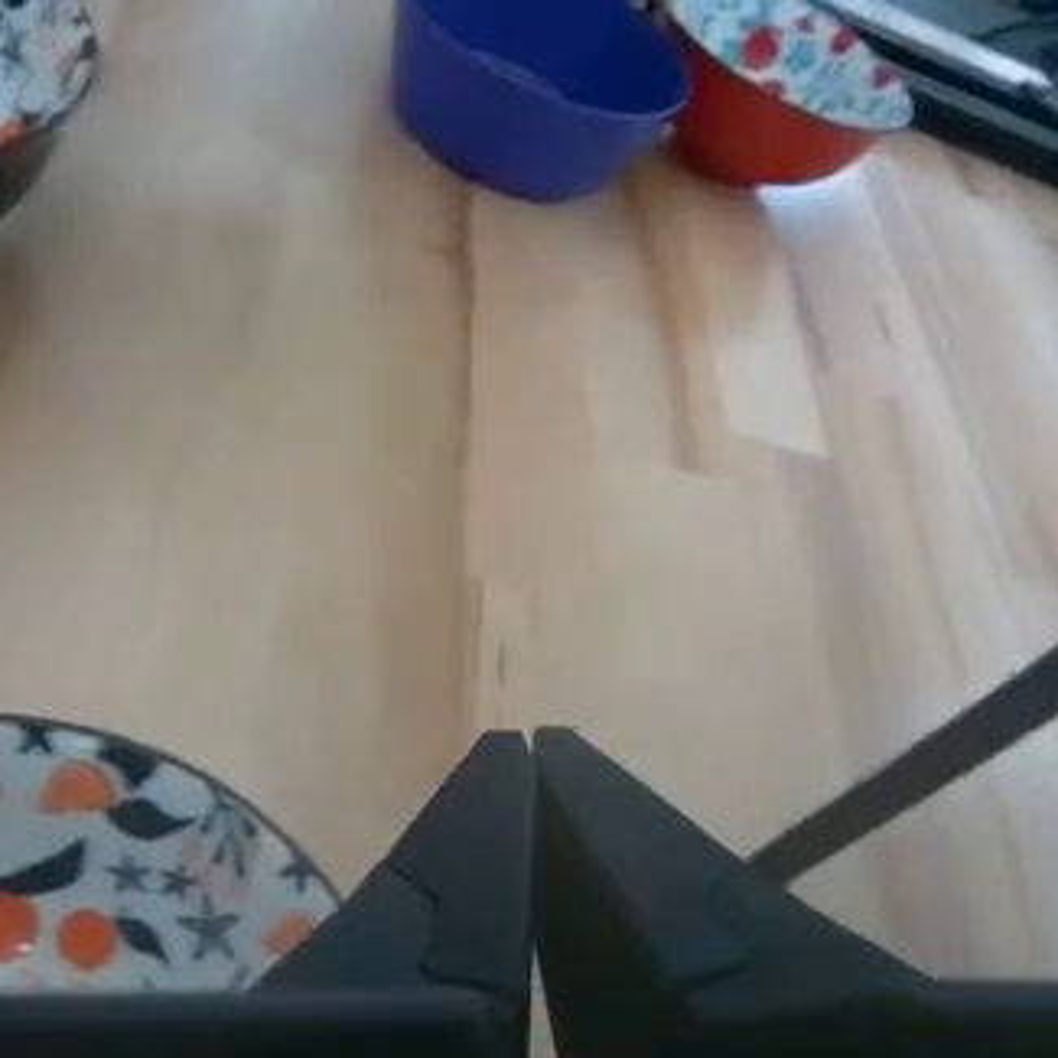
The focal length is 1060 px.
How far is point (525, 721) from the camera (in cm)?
25.8
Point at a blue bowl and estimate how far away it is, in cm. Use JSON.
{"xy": [519, 112], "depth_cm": 36.0}
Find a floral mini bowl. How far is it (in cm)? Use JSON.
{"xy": [838, 86], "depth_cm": 47.0}
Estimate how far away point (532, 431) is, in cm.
32.2
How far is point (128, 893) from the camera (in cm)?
16.9
